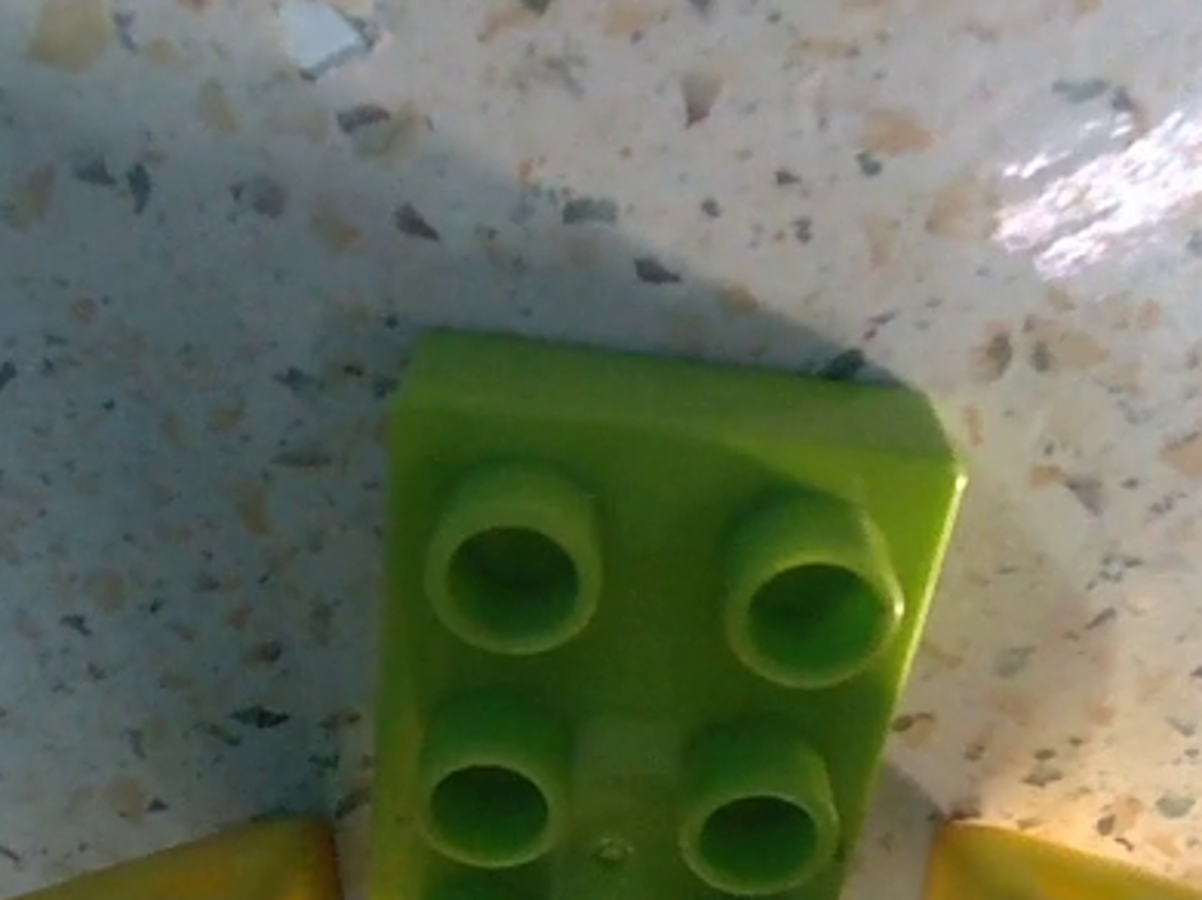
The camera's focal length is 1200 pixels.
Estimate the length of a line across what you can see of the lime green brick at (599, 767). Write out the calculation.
Physical span ≈ 3.1 cm
Opposite edges: (379, 751), (867, 788)
Span in pixels = √((867 − 379)² + (788 − 751)²) = 489 px
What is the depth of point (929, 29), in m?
0.063
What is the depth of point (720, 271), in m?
0.070
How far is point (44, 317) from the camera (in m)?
0.072
